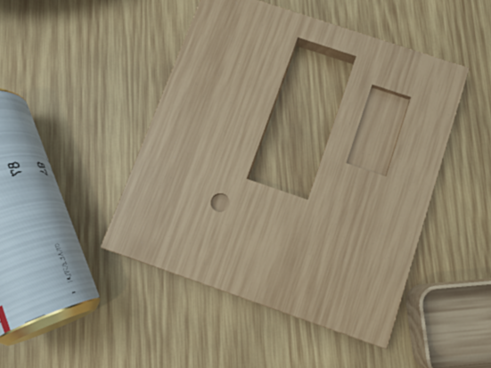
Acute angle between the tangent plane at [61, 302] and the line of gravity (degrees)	50
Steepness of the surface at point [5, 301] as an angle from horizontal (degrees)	11
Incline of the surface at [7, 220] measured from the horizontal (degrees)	18
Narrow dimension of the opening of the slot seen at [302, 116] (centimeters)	4
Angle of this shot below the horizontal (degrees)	79
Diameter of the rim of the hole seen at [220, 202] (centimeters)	1
